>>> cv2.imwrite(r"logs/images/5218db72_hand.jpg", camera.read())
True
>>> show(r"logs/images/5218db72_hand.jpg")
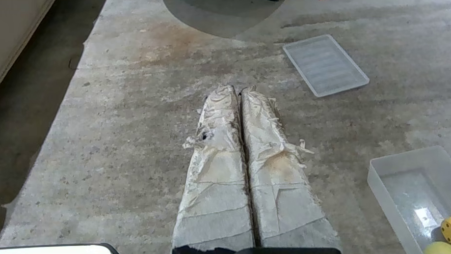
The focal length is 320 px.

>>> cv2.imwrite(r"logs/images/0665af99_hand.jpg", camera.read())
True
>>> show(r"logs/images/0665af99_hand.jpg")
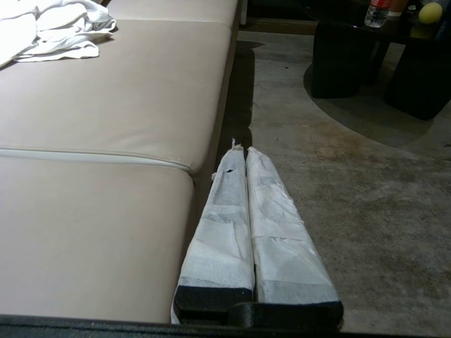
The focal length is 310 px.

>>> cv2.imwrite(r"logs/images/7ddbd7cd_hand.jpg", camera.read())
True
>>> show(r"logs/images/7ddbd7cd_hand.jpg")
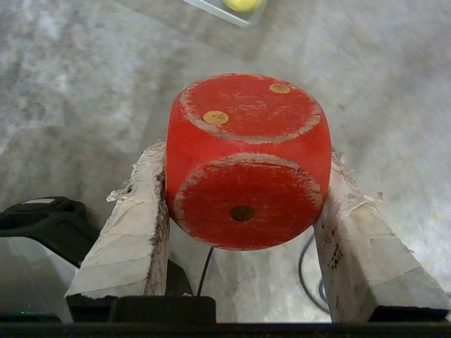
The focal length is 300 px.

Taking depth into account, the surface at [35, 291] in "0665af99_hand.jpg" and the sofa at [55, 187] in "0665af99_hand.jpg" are 0.6 ft apart.
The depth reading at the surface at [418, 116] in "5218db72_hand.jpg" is 3.0 ft.
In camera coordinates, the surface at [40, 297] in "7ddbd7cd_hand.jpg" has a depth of 1.1 ft.
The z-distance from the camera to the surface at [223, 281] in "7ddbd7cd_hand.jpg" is 2.0 ft.
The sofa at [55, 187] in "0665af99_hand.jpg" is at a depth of 1.5 ft.
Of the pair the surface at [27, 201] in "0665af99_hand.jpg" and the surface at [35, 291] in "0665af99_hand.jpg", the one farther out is the surface at [27, 201] in "0665af99_hand.jpg".
